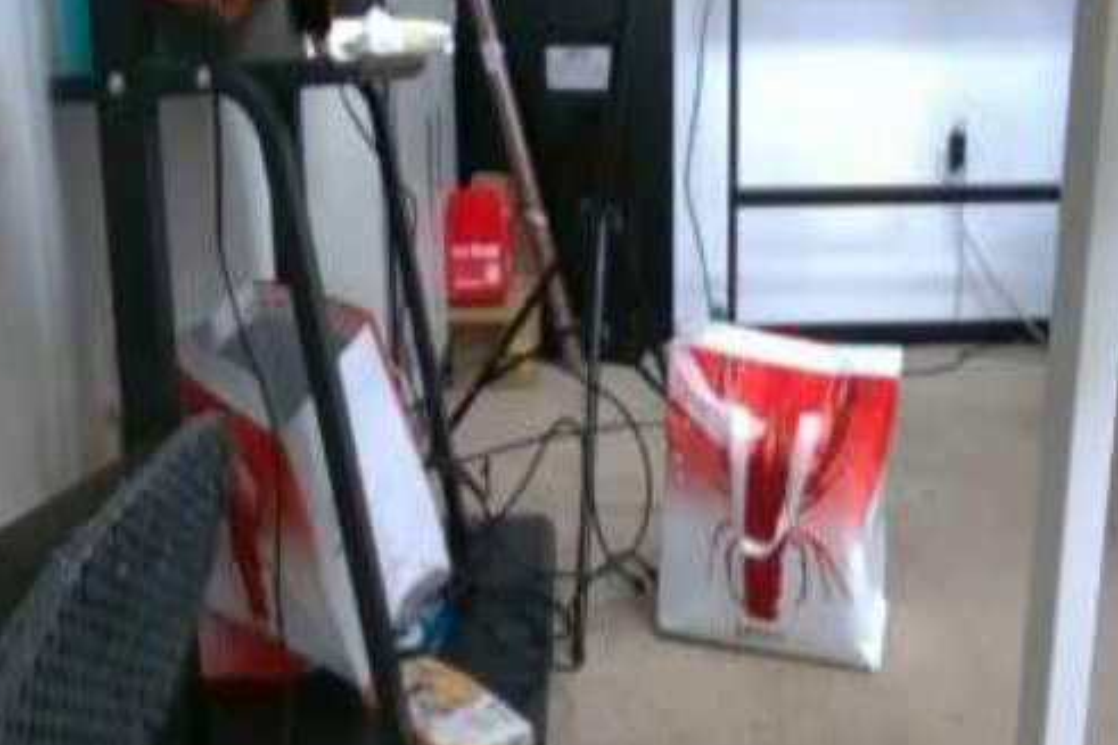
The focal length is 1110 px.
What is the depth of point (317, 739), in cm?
112.6
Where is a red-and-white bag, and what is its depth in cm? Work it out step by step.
Location: (779, 497)
Opposite edges: (661, 489), (886, 503)
Apparent size = sqrt((886 - 661)^2 + (503 - 489)^2) = 225 px
Actual size ≈ 29.1 cm
Depth = focal length * actual size / apparent size = 1110 * 29.1 / 225 = 143.6 cm
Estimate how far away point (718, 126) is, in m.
2.888
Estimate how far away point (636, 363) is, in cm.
296.8
